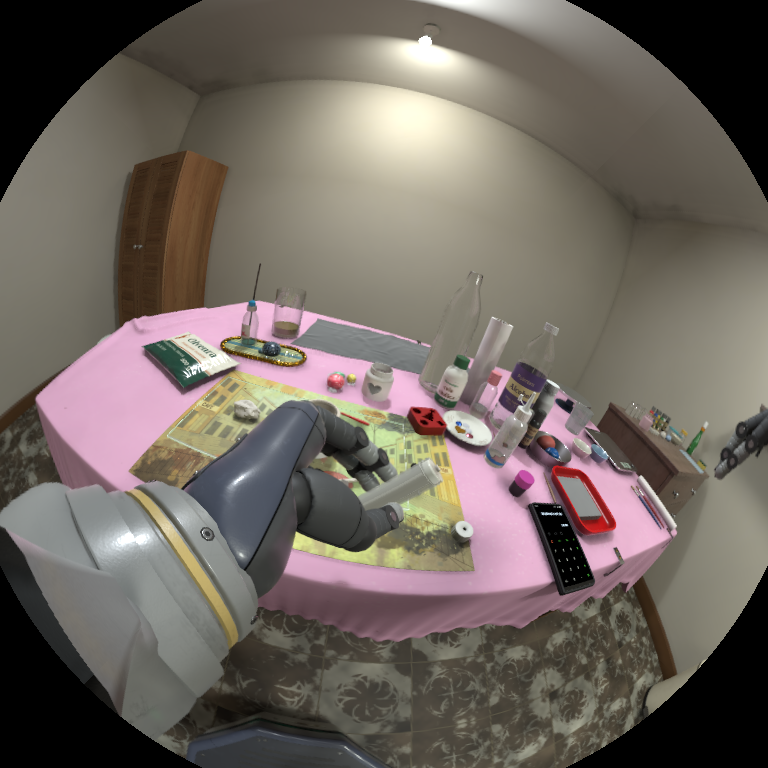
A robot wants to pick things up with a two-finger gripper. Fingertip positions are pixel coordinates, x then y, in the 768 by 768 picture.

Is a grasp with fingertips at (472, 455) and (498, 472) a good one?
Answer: No

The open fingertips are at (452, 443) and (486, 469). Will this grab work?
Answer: No

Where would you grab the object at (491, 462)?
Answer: [[479, 453], [504, 471]]

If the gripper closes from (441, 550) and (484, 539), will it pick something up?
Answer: No

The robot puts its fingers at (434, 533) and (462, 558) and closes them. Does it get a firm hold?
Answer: No

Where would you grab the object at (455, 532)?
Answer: [[446, 522], [473, 546]]

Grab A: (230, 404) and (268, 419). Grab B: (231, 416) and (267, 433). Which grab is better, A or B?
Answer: A

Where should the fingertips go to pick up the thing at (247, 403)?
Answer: [[231, 405], [266, 419]]

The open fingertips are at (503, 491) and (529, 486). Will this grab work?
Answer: Yes

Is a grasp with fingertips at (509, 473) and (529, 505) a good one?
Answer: Yes

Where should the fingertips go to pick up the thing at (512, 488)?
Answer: [[505, 479], [528, 498]]

